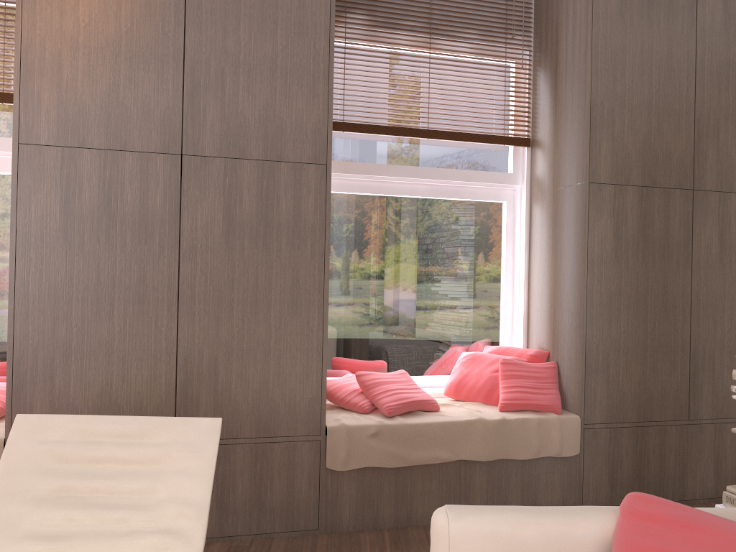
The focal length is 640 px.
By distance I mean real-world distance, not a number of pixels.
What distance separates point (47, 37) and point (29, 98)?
285 mm

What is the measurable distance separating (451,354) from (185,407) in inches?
69.5

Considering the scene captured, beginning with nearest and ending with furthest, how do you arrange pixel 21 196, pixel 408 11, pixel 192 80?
pixel 21 196
pixel 192 80
pixel 408 11

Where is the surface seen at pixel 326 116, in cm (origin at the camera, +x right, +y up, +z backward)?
(-20, 78, -311)

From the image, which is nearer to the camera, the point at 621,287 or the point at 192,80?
the point at 192,80

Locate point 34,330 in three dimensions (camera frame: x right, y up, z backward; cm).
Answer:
(-145, -24, -278)

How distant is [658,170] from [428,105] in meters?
1.39

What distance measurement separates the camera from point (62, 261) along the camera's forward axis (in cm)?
281

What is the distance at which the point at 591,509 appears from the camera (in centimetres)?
139

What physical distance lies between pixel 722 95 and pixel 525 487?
2513 millimetres

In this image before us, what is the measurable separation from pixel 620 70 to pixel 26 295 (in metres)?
3.22

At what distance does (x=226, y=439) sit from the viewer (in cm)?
299

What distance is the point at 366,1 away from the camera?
3.78m

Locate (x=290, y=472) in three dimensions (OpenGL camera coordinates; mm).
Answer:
(-374, -944, -3061)

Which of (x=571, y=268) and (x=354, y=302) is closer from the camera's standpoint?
(x=571, y=268)

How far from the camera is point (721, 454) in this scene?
12.1 feet

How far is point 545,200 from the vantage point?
12.7 ft

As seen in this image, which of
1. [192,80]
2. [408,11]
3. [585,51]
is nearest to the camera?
[192,80]

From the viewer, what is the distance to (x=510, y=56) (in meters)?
4.06

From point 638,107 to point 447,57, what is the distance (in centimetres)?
118

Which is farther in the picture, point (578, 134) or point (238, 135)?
point (578, 134)

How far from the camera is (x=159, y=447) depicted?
213 cm

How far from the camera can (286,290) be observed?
3.06 m
